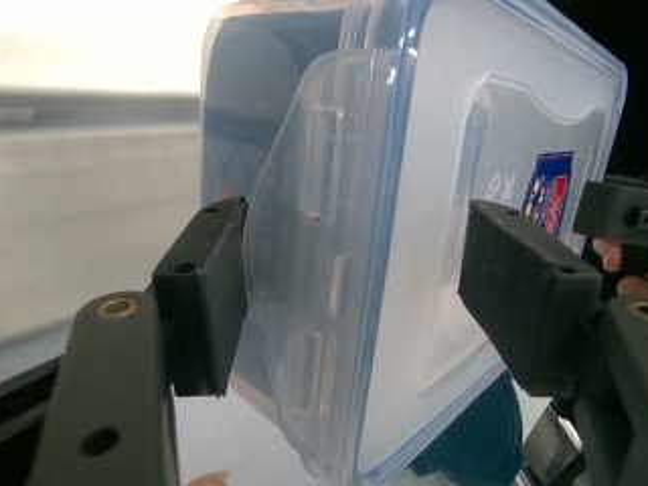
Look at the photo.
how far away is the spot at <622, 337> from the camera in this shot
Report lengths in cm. about 6.5 centimeters
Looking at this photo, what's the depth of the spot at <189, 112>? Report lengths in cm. about 40.6 centimeters
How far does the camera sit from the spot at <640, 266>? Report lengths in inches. about 11.1 inches
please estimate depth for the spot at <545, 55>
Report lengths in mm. about 180 millimeters
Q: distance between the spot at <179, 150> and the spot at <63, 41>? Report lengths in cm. about 12.6 centimeters
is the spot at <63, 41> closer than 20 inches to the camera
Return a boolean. true
